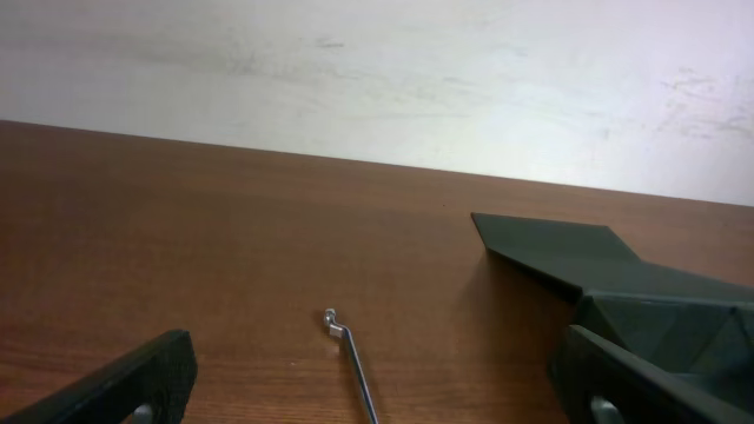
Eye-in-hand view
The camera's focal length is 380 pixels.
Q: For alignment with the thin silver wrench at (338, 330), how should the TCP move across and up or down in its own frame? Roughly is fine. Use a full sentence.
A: The sideways and vertical offset from the gripper's axis to the thin silver wrench at (338, 330) is 3 cm left and 15 cm down.
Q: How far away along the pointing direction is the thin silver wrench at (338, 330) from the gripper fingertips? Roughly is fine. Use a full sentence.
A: Only counting the approach direction, the thin silver wrench at (338, 330) is forward of the fingertip plane by 16 cm.
